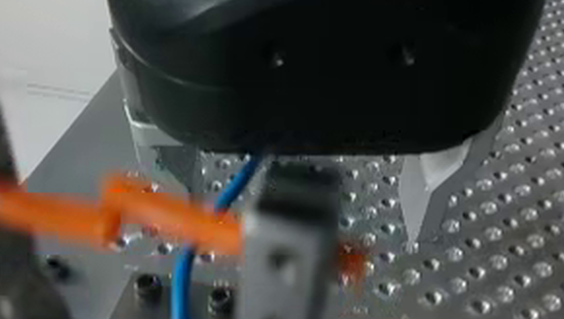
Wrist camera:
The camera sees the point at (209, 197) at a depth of 30 centimetres.
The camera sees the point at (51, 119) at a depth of 156 centimetres.
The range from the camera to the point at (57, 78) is 160 centimetres.
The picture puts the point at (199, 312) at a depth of 23 centimetres.
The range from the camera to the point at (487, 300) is 26 centimetres.
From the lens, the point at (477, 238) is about 29 centimetres away.
